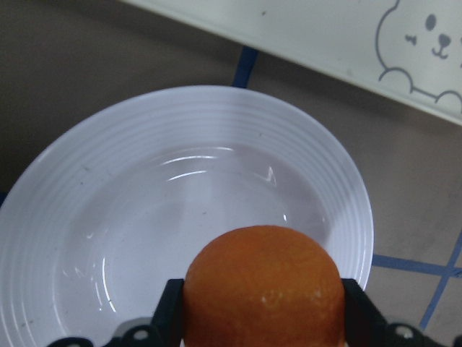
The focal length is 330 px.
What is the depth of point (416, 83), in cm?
24.0
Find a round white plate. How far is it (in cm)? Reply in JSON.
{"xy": [108, 217], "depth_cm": 18.1}
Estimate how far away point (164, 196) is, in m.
0.193
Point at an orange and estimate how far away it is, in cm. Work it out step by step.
Position in the image: (263, 285)
Edge pixels: (184, 286), (342, 286)
Size in the image = 342 - 184 = 158 px
Real size ≈ 6.6 cm
Depth = focal length × real size / size in the image = 330 × 6.6 / 158 = 13.8 cm
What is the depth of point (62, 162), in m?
0.154
